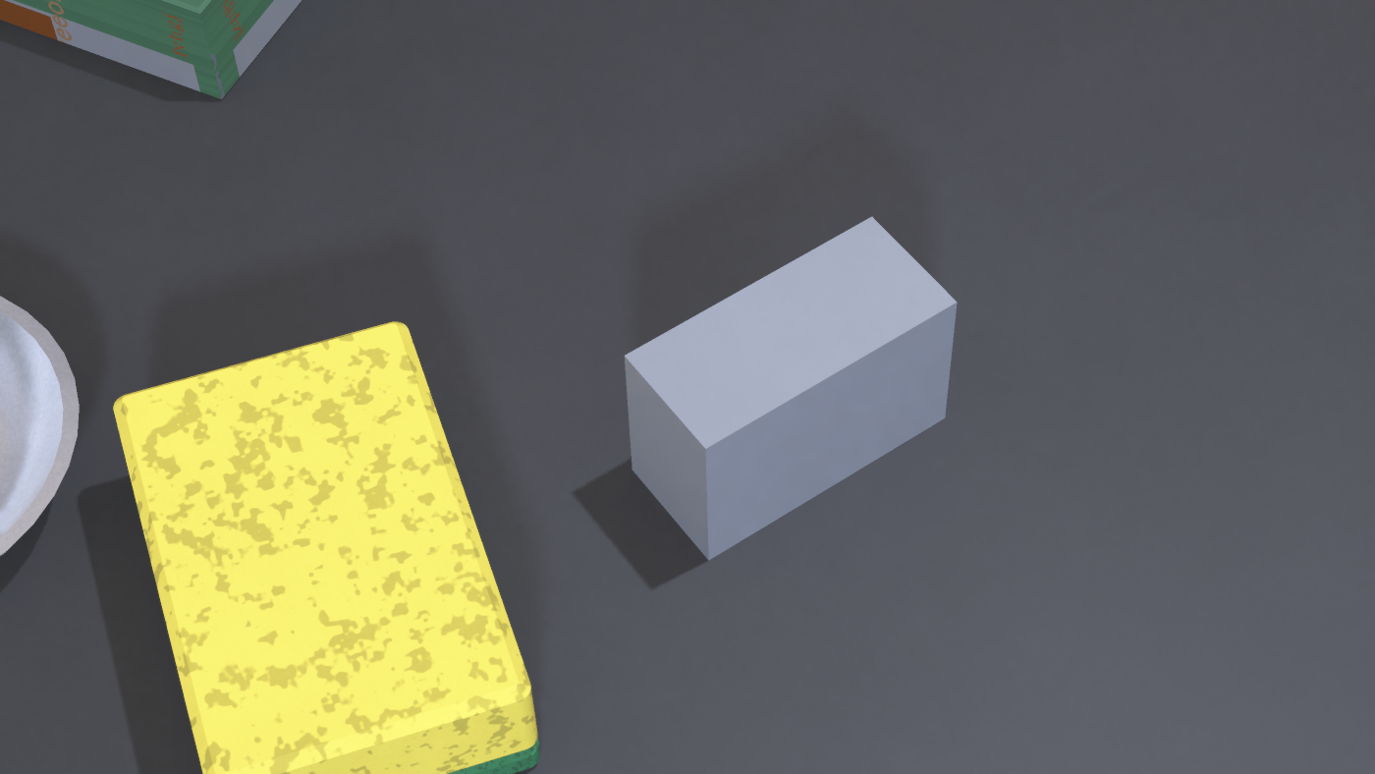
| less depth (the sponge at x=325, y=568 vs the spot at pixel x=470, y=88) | The sponge at x=325, y=568. |
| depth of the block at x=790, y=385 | 44.1 cm. |
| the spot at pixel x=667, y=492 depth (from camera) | 46.3 cm. |
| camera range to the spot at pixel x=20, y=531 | 45.1 cm. |
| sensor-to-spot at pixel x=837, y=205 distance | 51.4 cm. |
